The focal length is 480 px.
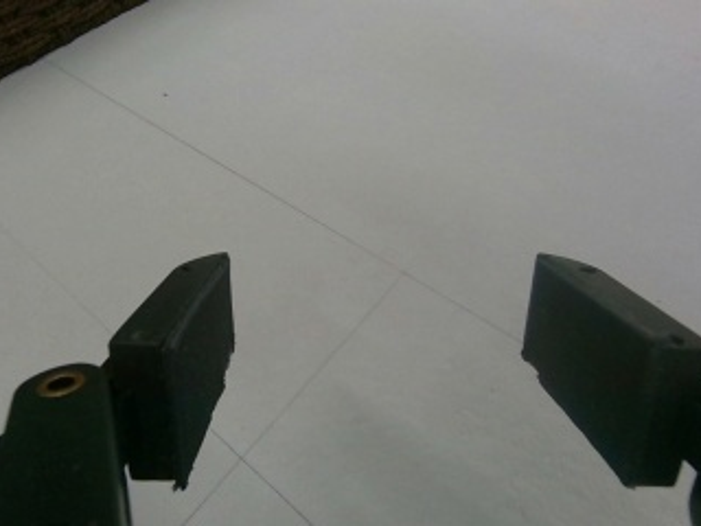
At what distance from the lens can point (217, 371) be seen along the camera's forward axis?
0.09 metres

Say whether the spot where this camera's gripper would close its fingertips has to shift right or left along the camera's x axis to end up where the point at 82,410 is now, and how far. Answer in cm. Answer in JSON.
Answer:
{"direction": "left", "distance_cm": 4.0}

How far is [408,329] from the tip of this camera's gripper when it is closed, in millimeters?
71

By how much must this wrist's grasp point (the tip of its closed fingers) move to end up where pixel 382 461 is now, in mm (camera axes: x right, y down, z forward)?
(5, 57, 40)

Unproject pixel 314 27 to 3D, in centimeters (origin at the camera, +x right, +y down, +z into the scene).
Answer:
(-2.4, -15.3, 30.7)

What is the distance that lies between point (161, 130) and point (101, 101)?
5.1cm

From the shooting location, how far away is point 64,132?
0.852 feet

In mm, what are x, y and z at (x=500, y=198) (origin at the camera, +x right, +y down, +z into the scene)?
(67, -29, 215)

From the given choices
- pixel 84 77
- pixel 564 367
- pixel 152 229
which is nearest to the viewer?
pixel 564 367

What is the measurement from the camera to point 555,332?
0.09 m

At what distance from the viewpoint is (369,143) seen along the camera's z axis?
24.1 centimetres

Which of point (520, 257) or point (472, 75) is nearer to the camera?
point (520, 257)

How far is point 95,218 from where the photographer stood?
22.1 cm

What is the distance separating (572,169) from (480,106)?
0.198 feet

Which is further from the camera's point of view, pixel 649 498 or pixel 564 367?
pixel 649 498

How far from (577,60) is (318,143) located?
6.15 inches

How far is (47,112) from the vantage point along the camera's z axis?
0.27 metres

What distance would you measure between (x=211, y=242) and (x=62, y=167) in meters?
0.10

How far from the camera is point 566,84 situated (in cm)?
26.0

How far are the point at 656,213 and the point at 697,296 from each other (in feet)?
0.14

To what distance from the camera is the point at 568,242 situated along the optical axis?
199 millimetres

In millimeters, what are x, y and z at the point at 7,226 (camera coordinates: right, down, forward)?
(-164, -17, 221)

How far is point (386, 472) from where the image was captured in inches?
5.93

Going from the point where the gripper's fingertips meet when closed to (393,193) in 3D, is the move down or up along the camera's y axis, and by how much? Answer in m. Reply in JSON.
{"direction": "up", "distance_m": 0.038}

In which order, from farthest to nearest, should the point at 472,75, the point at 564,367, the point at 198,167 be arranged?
the point at 472,75, the point at 198,167, the point at 564,367

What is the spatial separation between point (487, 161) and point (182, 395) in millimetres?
195

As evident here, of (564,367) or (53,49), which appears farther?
(53,49)
